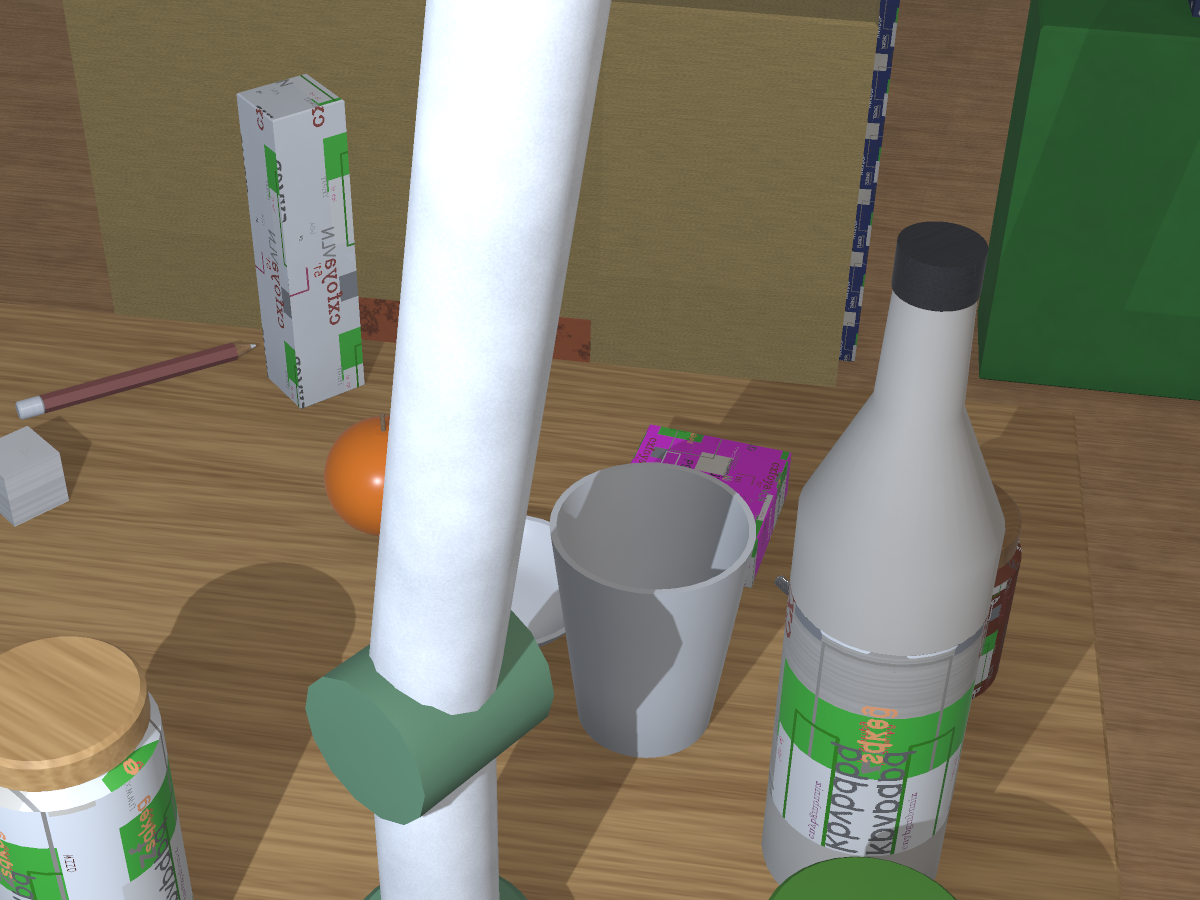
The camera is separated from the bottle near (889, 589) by 64.4 centimetres.
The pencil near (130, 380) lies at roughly 103.8 centimetres from the camera.
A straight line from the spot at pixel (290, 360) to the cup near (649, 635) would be 34.4 centimetres long.
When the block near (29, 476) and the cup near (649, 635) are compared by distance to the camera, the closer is the cup.
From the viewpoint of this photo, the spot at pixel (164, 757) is 66.0 centimetres away.
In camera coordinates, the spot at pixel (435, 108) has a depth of 44.6 centimetres.
